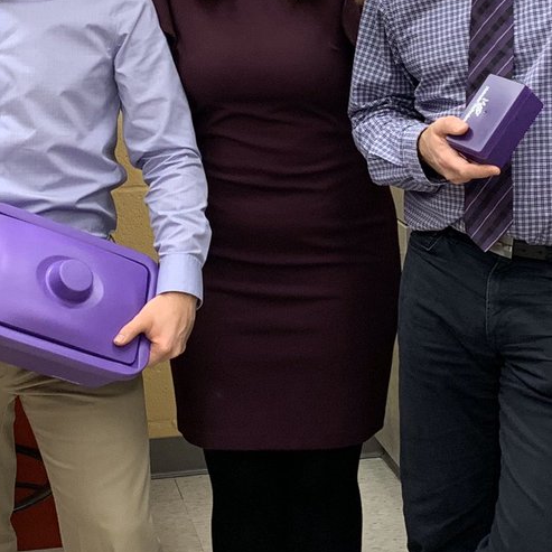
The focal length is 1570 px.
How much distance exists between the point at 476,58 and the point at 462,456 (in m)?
0.56

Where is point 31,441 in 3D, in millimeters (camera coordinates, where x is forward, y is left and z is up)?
(3404, 529, -359)

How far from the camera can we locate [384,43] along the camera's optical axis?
2.19 metres

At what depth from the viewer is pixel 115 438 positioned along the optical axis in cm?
226

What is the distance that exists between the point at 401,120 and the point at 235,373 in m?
0.48

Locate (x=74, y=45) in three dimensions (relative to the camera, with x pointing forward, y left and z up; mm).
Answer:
(2239, 287, 328)

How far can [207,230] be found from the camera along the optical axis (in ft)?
7.27

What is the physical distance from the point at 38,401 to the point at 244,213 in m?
0.41

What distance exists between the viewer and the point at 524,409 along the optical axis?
6.79ft

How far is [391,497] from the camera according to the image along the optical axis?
12.7 ft

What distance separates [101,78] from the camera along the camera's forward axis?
2256mm

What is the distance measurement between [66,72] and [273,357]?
0.52 meters

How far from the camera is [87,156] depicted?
7.49ft

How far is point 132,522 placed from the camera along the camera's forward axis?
2250 mm

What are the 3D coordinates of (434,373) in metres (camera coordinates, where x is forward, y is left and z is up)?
(2.17, -0.22, -0.13)

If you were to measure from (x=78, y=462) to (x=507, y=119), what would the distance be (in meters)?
0.82

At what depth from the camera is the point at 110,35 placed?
2244mm

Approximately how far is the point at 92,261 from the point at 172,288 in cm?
12
